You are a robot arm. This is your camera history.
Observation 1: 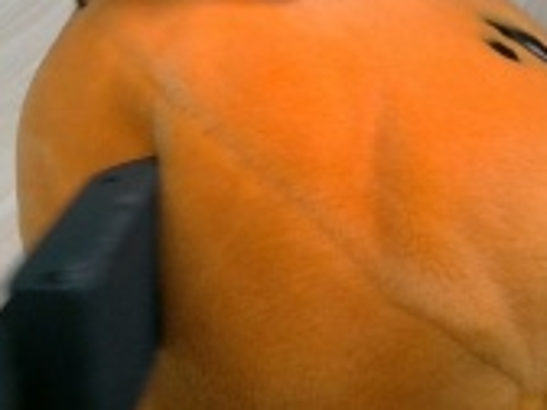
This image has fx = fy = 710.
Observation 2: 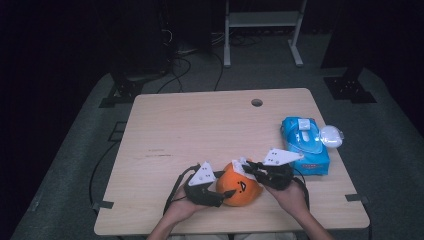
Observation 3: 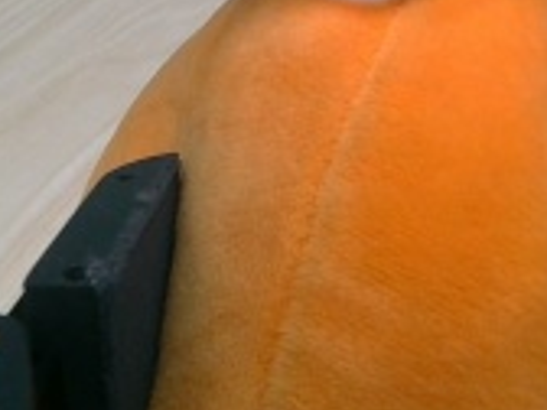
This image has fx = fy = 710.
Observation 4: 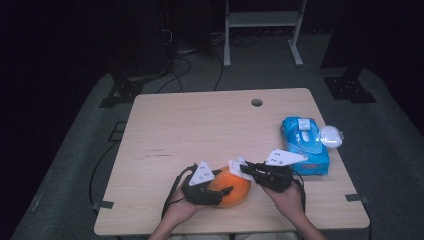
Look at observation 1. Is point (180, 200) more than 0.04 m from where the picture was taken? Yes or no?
Yes
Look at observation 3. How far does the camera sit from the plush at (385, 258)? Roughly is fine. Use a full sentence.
By my estimate, the plush at (385, 258) is 0.08 m from the camera.
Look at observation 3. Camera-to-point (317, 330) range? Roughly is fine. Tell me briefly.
Point (317, 330) has a depth from the camera of 0.08 m.
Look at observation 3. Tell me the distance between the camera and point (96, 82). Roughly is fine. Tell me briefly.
The camera is separated from point (96, 82) by 0.25 m.
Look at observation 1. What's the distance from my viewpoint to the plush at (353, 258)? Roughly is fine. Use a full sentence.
The distance between the lens and the plush at (353, 258) is 0.08 m.
